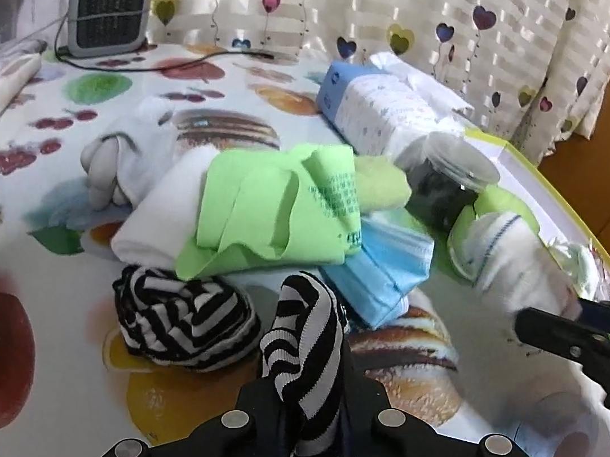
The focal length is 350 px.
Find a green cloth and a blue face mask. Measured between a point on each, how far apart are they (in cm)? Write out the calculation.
Green cloth: at (273, 207), depth ≈ 16.4 cm
Blue face mask: at (376, 278), depth ≈ 17.5 cm
Difference in the image plane ≈ 6.2 cm
Depth difference = 17.5 - 16.4 = 1.1 cm
Distance = sqrt(difference in the image plane^2 + depth difference^2) = sqrt(6.2^2 + 1.1^2) = 6.3 cm
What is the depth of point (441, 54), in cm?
65.2
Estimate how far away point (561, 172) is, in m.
0.897
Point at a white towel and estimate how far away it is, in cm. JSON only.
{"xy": [154, 235], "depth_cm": 15.5}
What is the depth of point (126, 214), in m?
0.193
